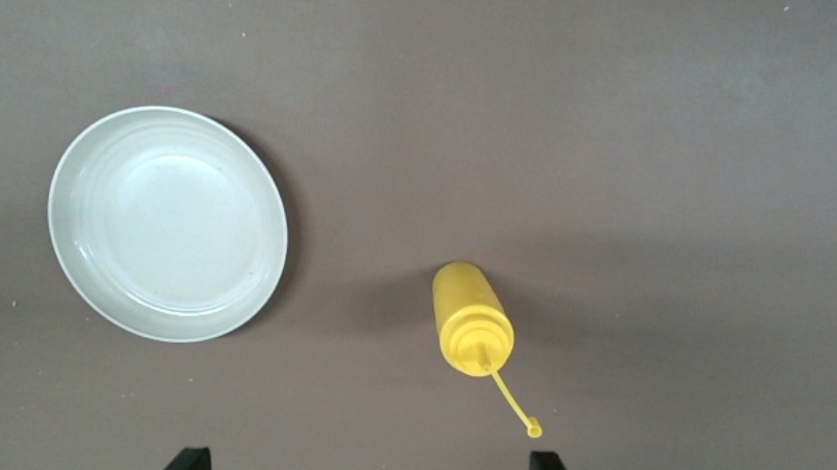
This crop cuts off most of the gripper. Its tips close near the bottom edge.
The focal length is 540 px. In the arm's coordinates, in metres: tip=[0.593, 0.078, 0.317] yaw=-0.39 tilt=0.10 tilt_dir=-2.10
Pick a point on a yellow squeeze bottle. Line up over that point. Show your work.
Yellow squeeze bottle: pixel (473, 326)
Where the gripper would land: (399, 258)
Error right in the picture ≈ 0.049 m
Error up in the picture ≈ -0.013 m
Picture right, in the arm's axes = (cos(yaw), sin(yaw)) = (cos(-0.39), sin(-0.39)) = (0.925, -0.380)
Picture up, in the arm's axes = (-sin(yaw), cos(yaw)) = (0.380, 0.925)
Move = error right × picture right + error up × picture up = 0.049 × (0.925, -0.380) + (-0.013) × (0.380, 0.925) = (0.040, -0.031) m
New position = tip + move = (0.593, 0.078) + (0.040, -0.031) = (0.633, 0.047) m
Length of the move = √(0.040² + (-0.031)²) = 0.051 m
Lined up to begin with (within 0.02 m)? 0.051 ≥ 0.02, so no
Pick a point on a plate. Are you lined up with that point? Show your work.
Plate: pixel (165, 211)
Where the gripper would land: (399, 258)
Error right in the picture ≈ -0.199 m
Error up in the picture ≈ 0.043 m
Picture right, in the arm's axes = (cos(yaw), sin(yaw)) = (cos(-0.39), sin(-0.39)) = (0.925, -0.380)
Picture up, in the arm's axes = (-sin(yaw), cos(yaw)) = (0.380, 0.925)
Move = error right × picture right + error up × picture up = -0.199 × (0.925, -0.380) + 0.043 × (0.380, 0.925) = (-0.168, 0.115) m
New position = tip + move = (0.593, 0.078) + (-0.168, 0.115) = (0.425, 0.193) m
Length of the move = √((-0.168)² + 0.115²) = 0.204 m
Lined up (within 0.02 m)? 0.204 ≥ 0.02, so no
